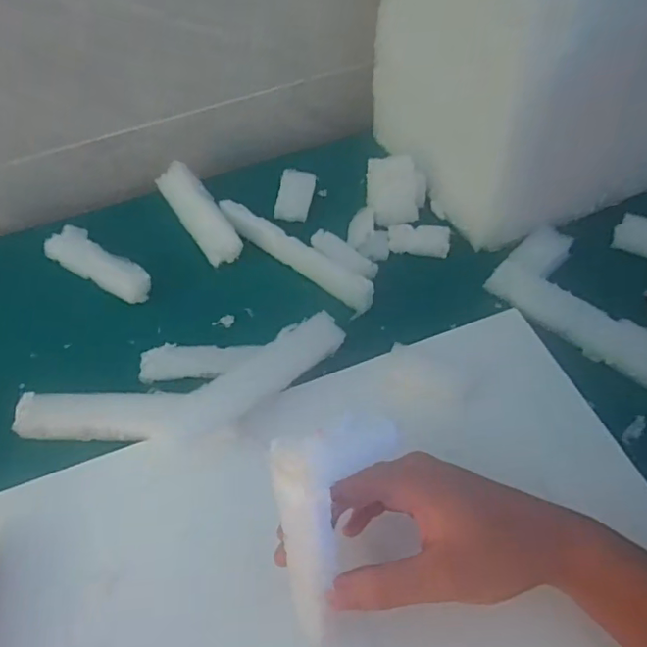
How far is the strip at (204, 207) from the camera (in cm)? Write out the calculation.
Edge pixels: (168, 166), (234, 261)
Real span ≈ 11.0 cm
Span in the image = √((234 - 168)² + (261 - 166)²) = 116 px
Focal length ≈ 570 px
Distance from the camera = focal length × real span / span in the image = 570 × 11.0 / 116 = 54.1 cm
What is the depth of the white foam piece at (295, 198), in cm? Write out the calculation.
Edge pixels: (300, 170), (288, 221)
Real span ≈ 5.1 cm
Span in the image = √((300 - 288)² + (221 - 170)²) = 52 px
Distance from the camera = focal length × real span / span in the image = 570 × 5.1 / 52 = 55.9 cm
